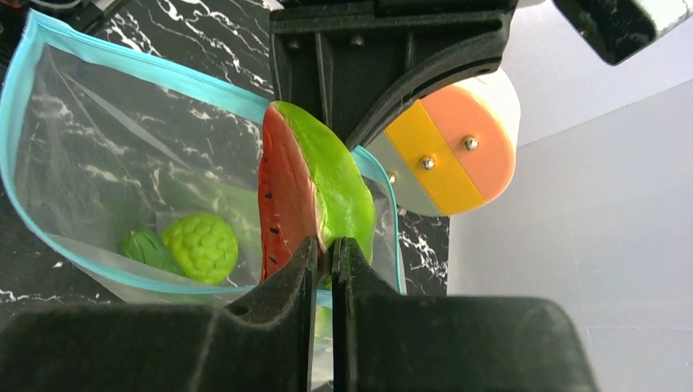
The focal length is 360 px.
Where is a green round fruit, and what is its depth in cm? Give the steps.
Position in the image: (198, 238)
Opposite edges: (185, 217), (226, 276)
Size in the image = sqrt((226 - 185)**2 + (276 - 217)**2) = 72 px
Real size ~ 6.7 cm
Depth = focal length * real size / size in the image = 360 * 6.7 / 72 = 33.5 cm
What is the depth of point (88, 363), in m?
0.030
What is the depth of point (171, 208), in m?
0.395
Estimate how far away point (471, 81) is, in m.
0.495
